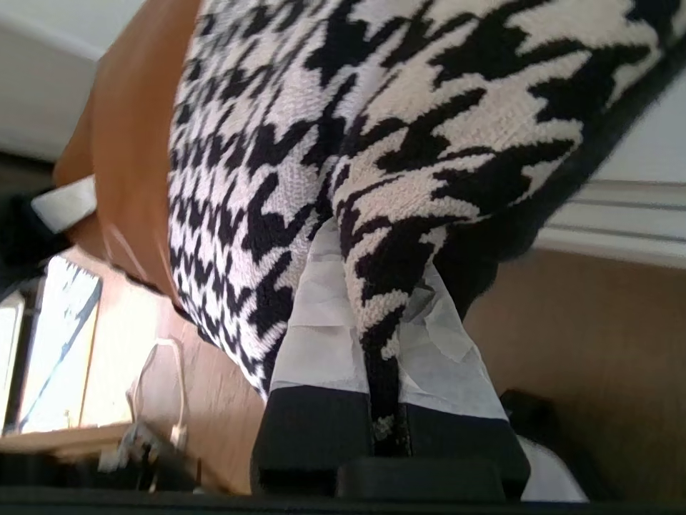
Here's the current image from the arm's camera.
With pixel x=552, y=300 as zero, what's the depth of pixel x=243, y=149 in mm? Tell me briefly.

Something like -662 millimetres.

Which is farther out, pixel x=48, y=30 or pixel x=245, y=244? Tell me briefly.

Looks like pixel x=48, y=30.

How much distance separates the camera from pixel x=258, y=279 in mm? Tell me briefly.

About 147 millimetres from the camera.

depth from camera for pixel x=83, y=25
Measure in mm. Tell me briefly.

It's about 506 millimetres away.

